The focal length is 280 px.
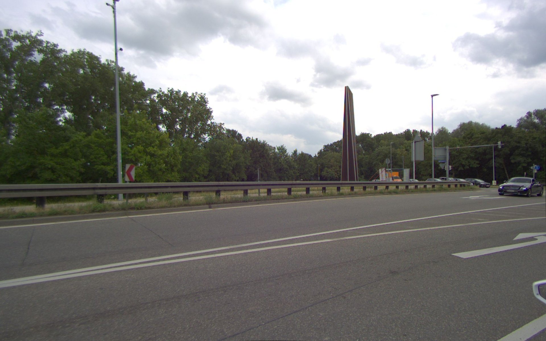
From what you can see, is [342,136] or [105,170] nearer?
[342,136]

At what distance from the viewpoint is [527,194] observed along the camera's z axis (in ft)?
68.3

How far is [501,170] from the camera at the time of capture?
63471 mm

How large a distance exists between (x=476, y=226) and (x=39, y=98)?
7211 centimetres

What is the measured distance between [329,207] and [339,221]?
2.82m

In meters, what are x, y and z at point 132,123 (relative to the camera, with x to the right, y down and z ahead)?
(-23.40, -7.78, 45.84)

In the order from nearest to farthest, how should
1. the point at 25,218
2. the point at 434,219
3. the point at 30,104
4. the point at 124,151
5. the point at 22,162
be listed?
the point at 25,218, the point at 434,219, the point at 22,162, the point at 124,151, the point at 30,104

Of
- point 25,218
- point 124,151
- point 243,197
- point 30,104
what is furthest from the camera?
point 30,104

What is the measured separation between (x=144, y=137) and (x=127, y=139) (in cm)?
411

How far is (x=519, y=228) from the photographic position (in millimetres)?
7611

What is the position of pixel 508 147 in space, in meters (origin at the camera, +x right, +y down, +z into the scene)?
(50.08, -5.22, 60.14)

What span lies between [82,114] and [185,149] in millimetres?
24770

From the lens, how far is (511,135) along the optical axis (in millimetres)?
63083

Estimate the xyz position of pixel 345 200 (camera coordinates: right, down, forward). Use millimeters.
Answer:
(3259, 1240, 12916)

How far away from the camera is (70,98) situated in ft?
203

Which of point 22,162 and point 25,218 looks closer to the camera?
point 25,218

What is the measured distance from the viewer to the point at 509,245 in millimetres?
5670

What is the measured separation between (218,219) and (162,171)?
1785 inches

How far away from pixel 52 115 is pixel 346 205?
1639 inches

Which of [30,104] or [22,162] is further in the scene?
[30,104]

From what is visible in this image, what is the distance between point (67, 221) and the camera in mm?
6497

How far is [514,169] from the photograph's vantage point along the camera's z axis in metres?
59.4

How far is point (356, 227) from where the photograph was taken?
6.95 m
